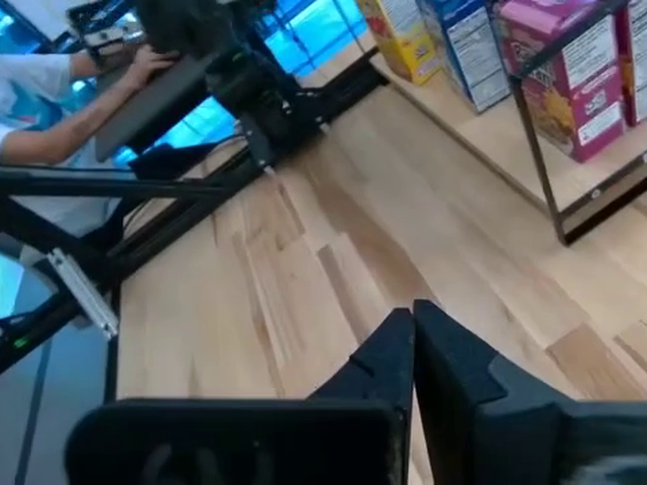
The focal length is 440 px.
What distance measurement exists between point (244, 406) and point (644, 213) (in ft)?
1.32

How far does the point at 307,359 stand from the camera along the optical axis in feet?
1.45

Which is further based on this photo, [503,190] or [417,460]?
[503,190]

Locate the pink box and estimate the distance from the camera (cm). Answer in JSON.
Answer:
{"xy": [569, 73], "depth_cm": 27.6}

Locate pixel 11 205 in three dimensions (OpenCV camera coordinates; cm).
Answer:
(-41.2, -4.9, 62.2)

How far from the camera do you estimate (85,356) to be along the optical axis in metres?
2.36

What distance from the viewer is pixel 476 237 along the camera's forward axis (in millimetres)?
411

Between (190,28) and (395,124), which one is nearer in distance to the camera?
(190,28)

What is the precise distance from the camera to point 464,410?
61 millimetres

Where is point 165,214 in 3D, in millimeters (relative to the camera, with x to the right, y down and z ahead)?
(-258, -45, 751)

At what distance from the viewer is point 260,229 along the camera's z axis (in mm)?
616

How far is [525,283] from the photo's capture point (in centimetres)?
35.8

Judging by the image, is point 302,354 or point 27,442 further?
point 27,442

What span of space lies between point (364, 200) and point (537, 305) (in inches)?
9.80

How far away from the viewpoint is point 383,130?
59.2cm

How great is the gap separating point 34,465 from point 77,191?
2015 mm

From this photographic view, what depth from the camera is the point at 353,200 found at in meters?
0.54

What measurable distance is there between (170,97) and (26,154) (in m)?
0.41
